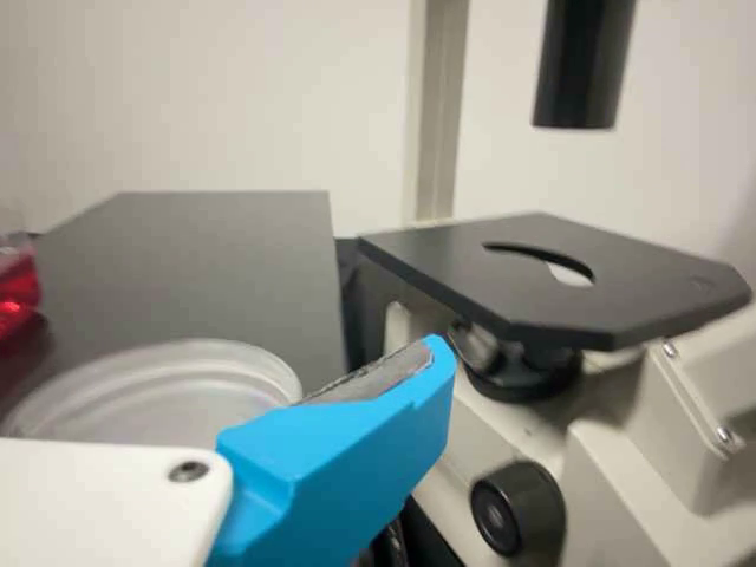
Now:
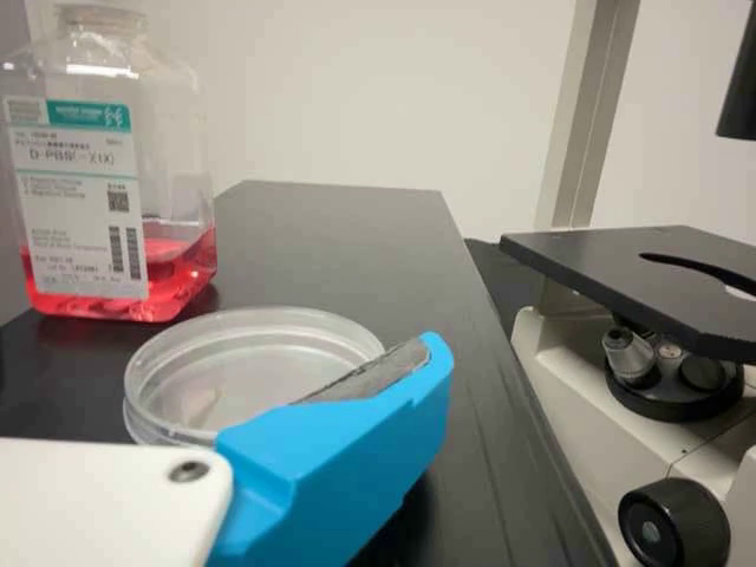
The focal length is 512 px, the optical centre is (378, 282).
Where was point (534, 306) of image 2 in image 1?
[399, 302]
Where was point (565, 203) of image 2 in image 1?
[425, 196]
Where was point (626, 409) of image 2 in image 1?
[479, 394]
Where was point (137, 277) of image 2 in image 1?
out of view
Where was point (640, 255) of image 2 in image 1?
[482, 245]
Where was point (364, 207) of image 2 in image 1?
[241, 213]
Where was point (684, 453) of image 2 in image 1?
[527, 433]
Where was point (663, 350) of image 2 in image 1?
hidden
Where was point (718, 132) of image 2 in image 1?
[535, 123]
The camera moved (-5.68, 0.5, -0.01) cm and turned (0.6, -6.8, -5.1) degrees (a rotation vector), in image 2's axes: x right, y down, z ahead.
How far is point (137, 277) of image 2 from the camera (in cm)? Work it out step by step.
In image 1: out of view, so can't triangulate
Depth ≈ 25.4 cm
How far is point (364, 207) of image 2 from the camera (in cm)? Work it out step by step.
In image 1: (241, 213)
Lens distortion: small
Without the rotation = (241, 213) rotated by (-0.6, 6.8, 5.1) degrees = (311, 211)
Parallax in x = 311 - 364 = -53 px
Pixels from centre = 311 - 378 = -67 px
Depth = (focal length × move right - pixels from centre × move ahead) / parallax = (512 × (-5.68) - (-67) × (-0.01)) / (-53) = (-2908.16 - 0.67) / (-53) = -2908.83 / (-53) = 54.9 cm
